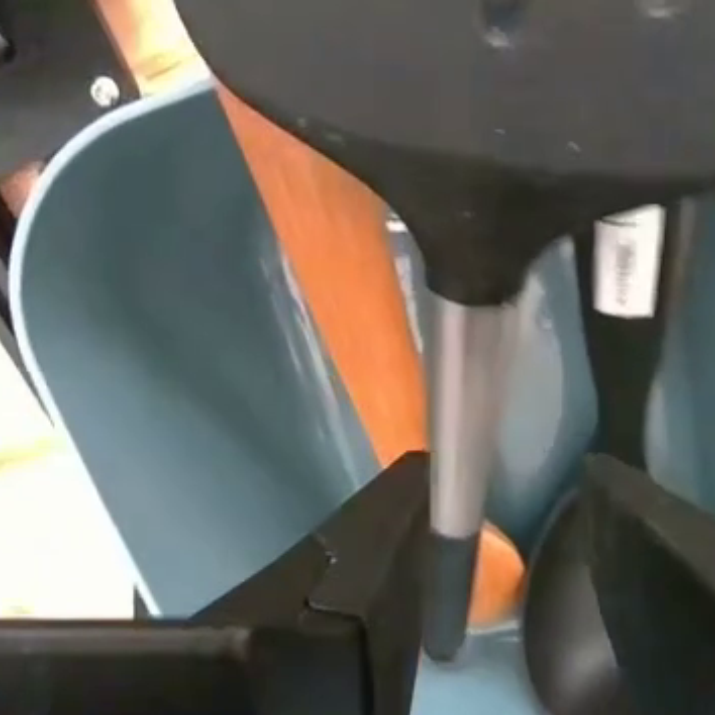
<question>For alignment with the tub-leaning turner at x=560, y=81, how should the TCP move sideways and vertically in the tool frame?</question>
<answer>1 millimeter to the right and 60 millimeters up should do it.</answer>
